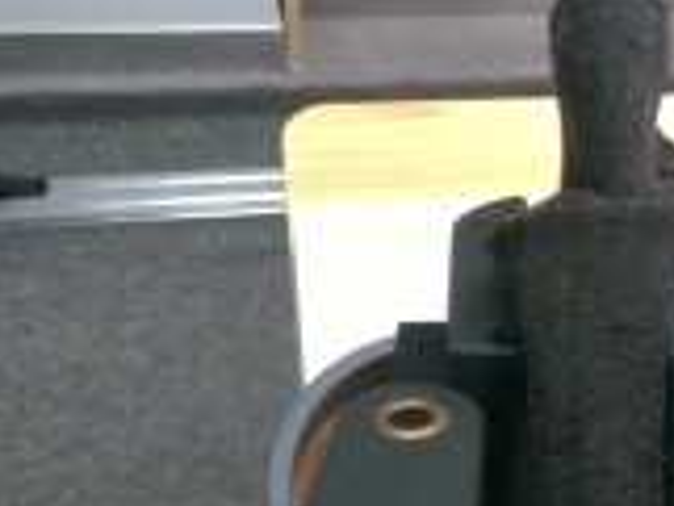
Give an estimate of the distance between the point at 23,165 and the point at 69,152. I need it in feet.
0.2

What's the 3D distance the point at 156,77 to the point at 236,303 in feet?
1.6

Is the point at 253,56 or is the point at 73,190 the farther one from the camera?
point at 253,56

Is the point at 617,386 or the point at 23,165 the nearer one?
point at 617,386

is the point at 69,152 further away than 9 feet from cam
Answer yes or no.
No.

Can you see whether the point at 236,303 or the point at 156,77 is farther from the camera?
point at 156,77

